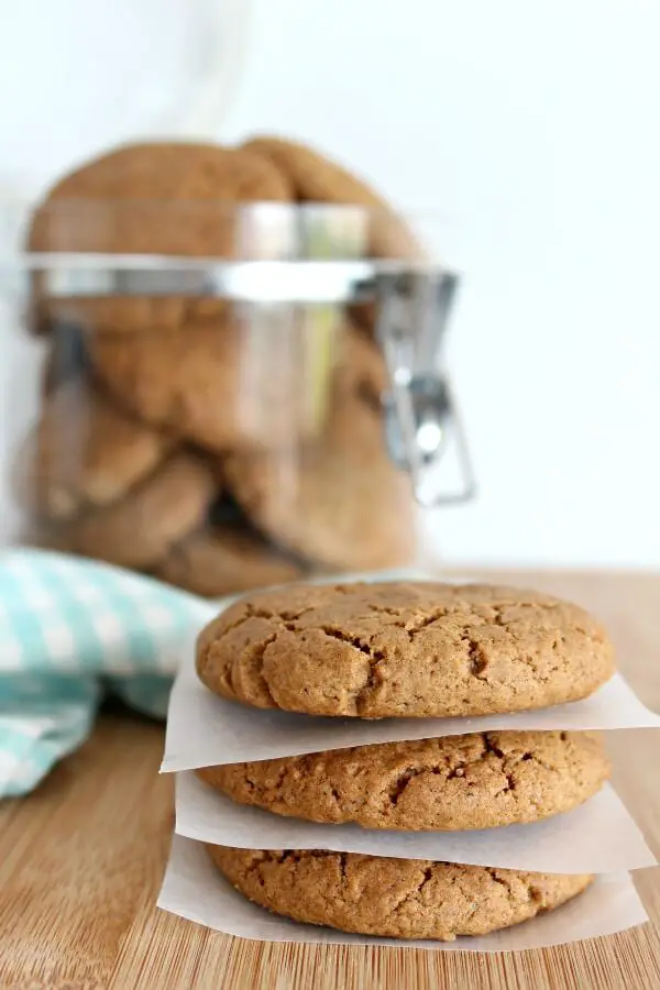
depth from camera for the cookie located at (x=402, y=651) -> 11.8 inches.
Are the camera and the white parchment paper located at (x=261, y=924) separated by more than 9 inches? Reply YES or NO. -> YES.
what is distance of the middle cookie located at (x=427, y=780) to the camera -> 11.9 inches.
